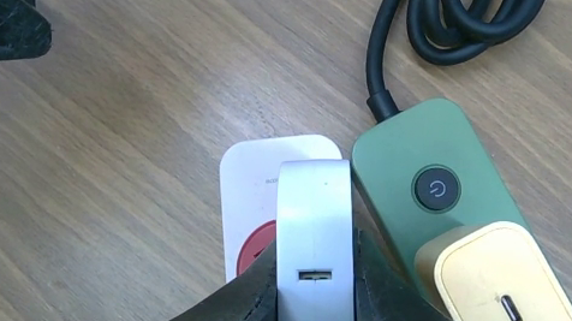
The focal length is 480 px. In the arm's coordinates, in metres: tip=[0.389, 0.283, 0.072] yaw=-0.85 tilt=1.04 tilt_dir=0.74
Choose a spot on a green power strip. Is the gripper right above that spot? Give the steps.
Green power strip: at (427, 178)
Spot straight below the gripper: (323, 242)
Offset right in the image ≈ 0.035 m
Offset up in the image ≈ 0.022 m
Image right, in the arm's axes = (cos(yaw), sin(yaw)) = (cos(-0.85), sin(-0.85)) = (0.660, -0.751)
Image up, in the arm's axes = (-sin(yaw), cos(yaw)) = (0.751, 0.660)
Move = offset right × image right + offset up × image up = 0.035 × (0.660, -0.751) + 0.022 × (0.751, 0.660) = (0.040, -0.012) m
Goal = tip + move = (0.389, 0.283) + (0.040, -0.012) = (0.429, 0.271) m
Length of the move = √(0.040² + (-0.012)²) = 0.042 m
Lined up (within 0.02 m)? 0.042 ≥ 0.02, so no
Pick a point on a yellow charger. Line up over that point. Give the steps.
Yellow charger: at (490, 277)
Spot straight below the gripper: (323, 242)
Offset right in the image ≈ 0.044 m
Offset up in the image ≈ -0.011 m
Image right, in the arm's axes = (cos(yaw), sin(yaw)) = (cos(-0.85), sin(-0.85)) = (0.660, -0.751)
Image up, in the arm's axes = (-sin(yaw), cos(yaw)) = (0.751, 0.660)
Move = offset right × image right + offset up × image up = 0.044 × (0.660, -0.751) + (-0.011) × (0.751, 0.660) = (0.021, -0.040) m
Goal = tip + move = (0.389, 0.283) + (0.021, -0.040) = (0.410, 0.243) m
Length of the move = √(0.021² + (-0.040)²) = 0.045 m
Lined up before the move (within 0.02 m)? 0.045 ≥ 0.02, so no
